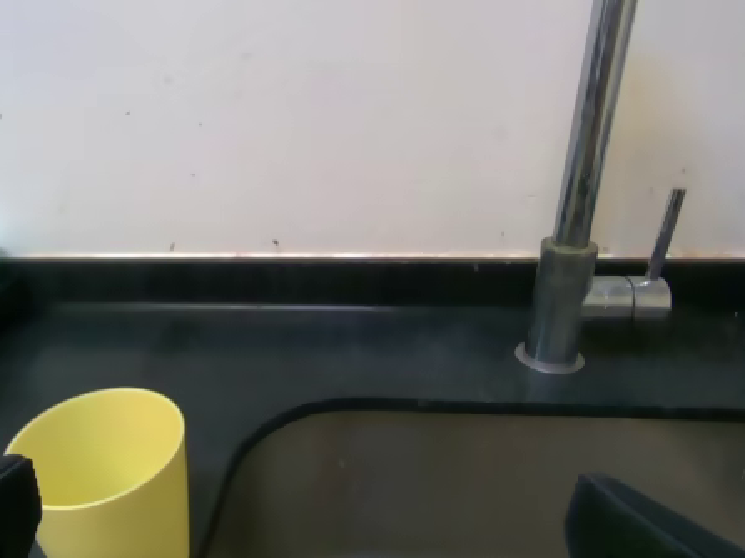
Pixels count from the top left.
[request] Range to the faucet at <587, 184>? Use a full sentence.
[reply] Measured from the camera, the faucet at <587, 184> is 34.9 centimetres away.
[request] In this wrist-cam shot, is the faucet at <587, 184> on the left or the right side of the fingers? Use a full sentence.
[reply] To bring the tool in line with the faucet at <587, 184>, nudge it right.
